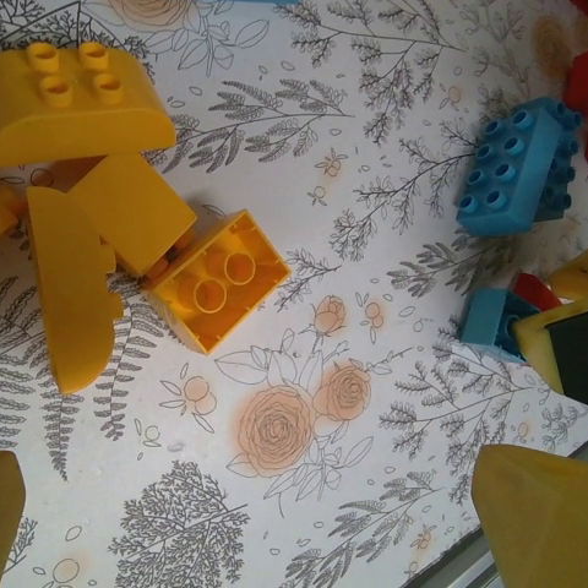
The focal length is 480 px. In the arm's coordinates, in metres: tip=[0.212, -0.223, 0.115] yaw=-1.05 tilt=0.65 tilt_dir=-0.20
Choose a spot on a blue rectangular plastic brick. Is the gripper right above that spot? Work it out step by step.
Blue rectangular plastic brick: at (556, 201)
Spot straight below the gripper: (127, 390)
Offset right in the image ≈ 0.235 m
Offset up in the image ≈ 0.088 m
Image right, in the arm's axes = (cos(yaw), sin(yaw)) = (cos(-1.05), sin(-1.05)) = (0.498, -0.867)
Image up, in the arm's axes = (-sin(yaw), cos(yaw)) = (0.867, 0.498)
Move = offset right × image right + offset up × image up = 0.235 × (0.498, -0.867) + 0.088 × (0.867, 0.498) = (0.193, -0.160) m
New position = tip + move = (0.212, -0.223) + (0.193, -0.160) = (0.405, -0.383) m
Distance to move = √(0.193² + (-0.160)²) = 0.251 m
Lined up (within 0.02 m)? 0.251 ≥ 0.02, so no
